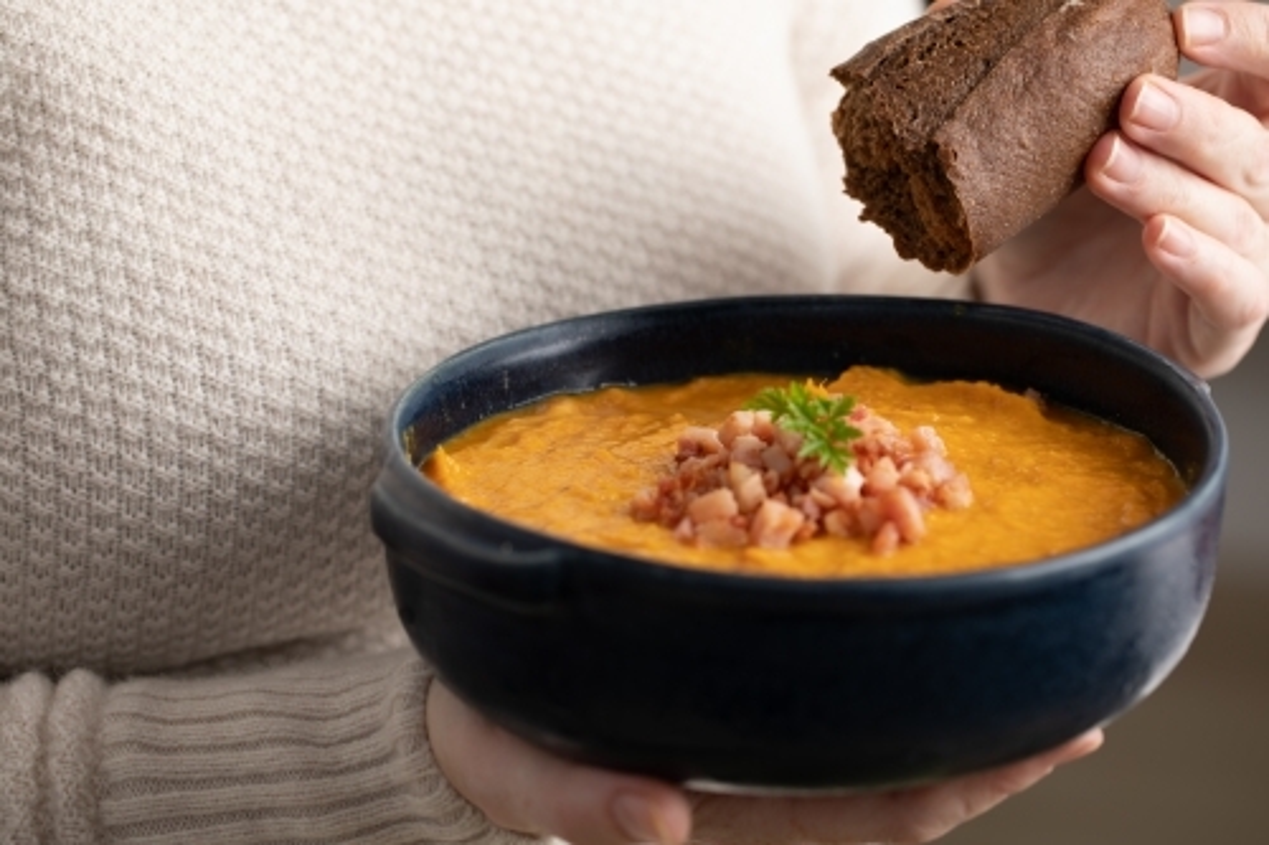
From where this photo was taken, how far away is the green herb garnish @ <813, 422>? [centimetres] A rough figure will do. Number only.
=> 50
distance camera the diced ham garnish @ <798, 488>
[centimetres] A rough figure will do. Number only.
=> 50
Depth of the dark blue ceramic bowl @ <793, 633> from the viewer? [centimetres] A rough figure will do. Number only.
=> 43
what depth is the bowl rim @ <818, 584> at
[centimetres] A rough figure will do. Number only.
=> 43
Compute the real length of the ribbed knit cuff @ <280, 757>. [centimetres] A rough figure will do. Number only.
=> 11
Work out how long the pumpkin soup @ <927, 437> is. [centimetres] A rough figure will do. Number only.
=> 17
